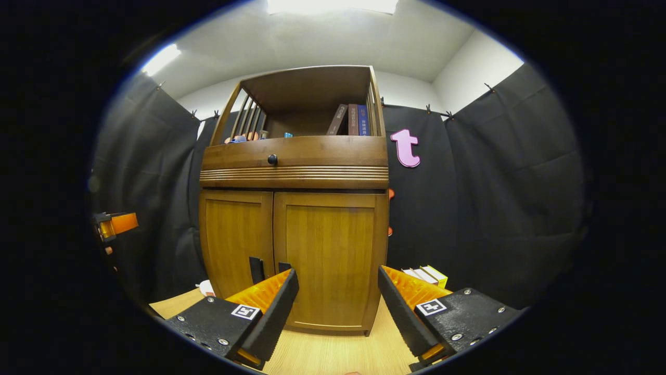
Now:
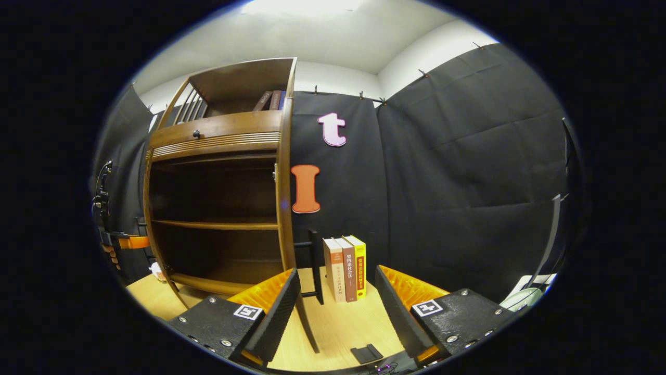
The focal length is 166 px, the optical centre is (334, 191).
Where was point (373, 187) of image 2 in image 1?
[446, 212]
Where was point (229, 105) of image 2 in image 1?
[294, 117]
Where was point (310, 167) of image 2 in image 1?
hidden
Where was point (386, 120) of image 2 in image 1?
[456, 138]
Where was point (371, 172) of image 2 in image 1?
[445, 195]
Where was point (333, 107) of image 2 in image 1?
[402, 122]
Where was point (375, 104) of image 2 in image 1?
[443, 119]
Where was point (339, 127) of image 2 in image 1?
[412, 145]
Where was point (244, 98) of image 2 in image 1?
[312, 110]
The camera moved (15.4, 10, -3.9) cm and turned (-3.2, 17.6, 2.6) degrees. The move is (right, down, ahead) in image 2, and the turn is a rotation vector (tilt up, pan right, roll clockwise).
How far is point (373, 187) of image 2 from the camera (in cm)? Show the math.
Same point in image 1: (446, 212)
Lens distortion: too large to triangulate
Depth ≈ 112.0 cm
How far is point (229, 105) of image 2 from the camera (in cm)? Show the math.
Same point in image 1: (294, 117)
Lens distortion: too large to triangulate
Depth ≈ 74.4 cm
